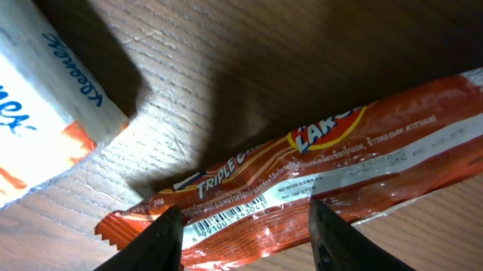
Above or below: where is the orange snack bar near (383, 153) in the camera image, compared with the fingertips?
Above
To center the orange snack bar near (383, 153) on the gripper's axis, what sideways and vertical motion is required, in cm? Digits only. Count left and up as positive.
(-5, 3)
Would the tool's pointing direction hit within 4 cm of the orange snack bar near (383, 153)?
No
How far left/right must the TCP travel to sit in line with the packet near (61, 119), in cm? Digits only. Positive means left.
5
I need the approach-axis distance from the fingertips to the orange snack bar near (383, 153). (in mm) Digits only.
5
